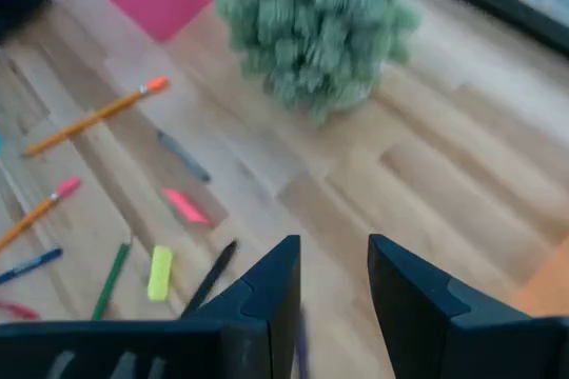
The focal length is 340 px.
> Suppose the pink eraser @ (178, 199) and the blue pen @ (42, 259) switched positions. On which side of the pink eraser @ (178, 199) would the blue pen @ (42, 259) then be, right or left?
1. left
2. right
2
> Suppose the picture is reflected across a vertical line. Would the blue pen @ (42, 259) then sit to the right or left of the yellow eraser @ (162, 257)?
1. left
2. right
2
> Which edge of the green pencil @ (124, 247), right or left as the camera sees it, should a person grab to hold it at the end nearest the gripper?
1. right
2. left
1
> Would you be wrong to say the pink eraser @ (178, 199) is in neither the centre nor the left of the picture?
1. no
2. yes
2
